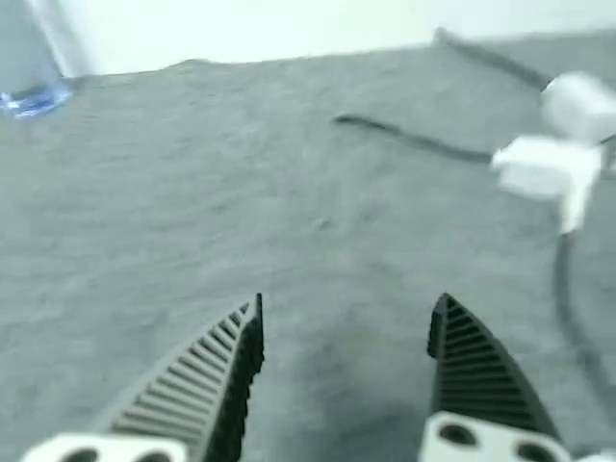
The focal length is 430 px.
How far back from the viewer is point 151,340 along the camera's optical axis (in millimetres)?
219

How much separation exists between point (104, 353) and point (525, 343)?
20.5cm

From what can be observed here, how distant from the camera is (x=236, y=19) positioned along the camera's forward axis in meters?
0.398

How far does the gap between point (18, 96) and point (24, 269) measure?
190 millimetres

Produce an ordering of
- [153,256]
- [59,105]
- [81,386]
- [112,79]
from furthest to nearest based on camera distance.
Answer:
1. [112,79]
2. [59,105]
3. [153,256]
4. [81,386]

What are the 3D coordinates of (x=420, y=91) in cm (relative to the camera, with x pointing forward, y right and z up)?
(36.4, 9.5, 11.7)

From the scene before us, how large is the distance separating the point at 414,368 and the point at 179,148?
0.230m

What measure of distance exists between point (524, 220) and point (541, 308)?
62 mm

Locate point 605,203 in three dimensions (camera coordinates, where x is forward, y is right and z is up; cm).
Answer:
(26.9, 18.5, 1.8)

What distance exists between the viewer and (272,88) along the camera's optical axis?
382mm

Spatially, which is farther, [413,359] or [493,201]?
[493,201]

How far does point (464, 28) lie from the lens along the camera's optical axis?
16.20 inches

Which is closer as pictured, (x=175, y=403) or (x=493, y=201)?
(x=175, y=403)

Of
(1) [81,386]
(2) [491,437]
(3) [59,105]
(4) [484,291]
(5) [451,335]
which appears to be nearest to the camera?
(2) [491,437]

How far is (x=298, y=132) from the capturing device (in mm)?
334

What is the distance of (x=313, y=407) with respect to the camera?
0.193 meters

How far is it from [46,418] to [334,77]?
327 mm

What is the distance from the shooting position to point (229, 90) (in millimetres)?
382

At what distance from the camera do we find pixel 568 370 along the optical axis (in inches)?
7.88

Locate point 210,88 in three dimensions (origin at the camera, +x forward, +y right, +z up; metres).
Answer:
(0.387, -0.085, 0.128)

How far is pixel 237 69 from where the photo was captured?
409 mm

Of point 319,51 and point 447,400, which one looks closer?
point 447,400
